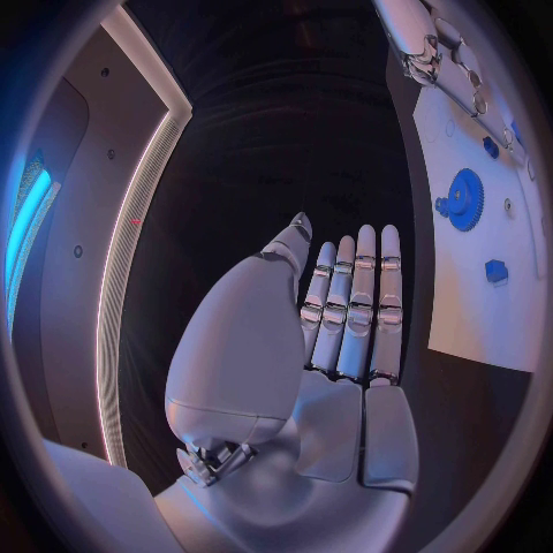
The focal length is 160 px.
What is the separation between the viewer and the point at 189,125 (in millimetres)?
1082

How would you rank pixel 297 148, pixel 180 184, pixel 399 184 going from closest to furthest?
pixel 399 184, pixel 297 148, pixel 180 184

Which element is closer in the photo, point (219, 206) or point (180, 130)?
point (219, 206)

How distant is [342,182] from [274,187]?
0.308 m

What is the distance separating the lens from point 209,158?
870mm

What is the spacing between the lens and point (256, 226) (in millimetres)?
677

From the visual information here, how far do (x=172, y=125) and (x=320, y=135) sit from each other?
1351 millimetres

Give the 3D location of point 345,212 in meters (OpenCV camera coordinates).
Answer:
(0.260, -0.205, 0.574)

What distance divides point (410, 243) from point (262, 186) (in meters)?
0.676

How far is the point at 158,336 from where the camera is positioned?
760 millimetres

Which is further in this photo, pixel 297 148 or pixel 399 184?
pixel 297 148

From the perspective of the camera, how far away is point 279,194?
2.204ft

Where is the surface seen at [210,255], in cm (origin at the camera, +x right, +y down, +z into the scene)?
(-34.4, -8.5, 72.7)

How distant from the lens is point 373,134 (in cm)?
58.9

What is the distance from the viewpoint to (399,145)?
542 mm

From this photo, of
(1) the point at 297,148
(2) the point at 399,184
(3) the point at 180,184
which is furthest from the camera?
(3) the point at 180,184

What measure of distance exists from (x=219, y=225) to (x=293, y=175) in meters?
0.409

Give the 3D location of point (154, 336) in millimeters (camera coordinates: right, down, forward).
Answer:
(-788, 306, 770)

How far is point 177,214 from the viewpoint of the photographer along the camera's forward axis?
33.75 inches

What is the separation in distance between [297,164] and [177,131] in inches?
50.95

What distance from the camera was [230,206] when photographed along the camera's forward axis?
739 mm

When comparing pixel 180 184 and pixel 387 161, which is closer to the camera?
pixel 387 161

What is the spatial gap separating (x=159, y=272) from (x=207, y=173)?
1.948 feet
